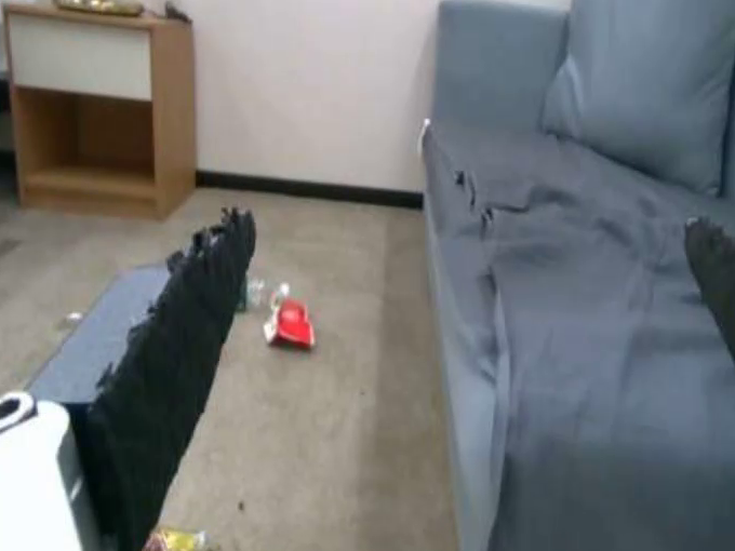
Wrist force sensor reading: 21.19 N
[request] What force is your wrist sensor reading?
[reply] Your wrist sensor is reading 21.19 N.
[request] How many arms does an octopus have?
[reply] An octopus has eight arms.
[request] In terms of distance from the camera, does pixel (316,332) exceed the nightstand near (103,112)? Return JSON.
[reply] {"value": false}
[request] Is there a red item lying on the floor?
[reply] Yes, a red item is lying on the floor.
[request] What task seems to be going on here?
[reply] You seem to be tidying up a room by picking up litter from the floor.
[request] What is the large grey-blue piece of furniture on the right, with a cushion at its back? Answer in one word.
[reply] Sofa
[request] Depth reading at pixel (96,256), in m? Return JSON.
[reply] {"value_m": 1.4}
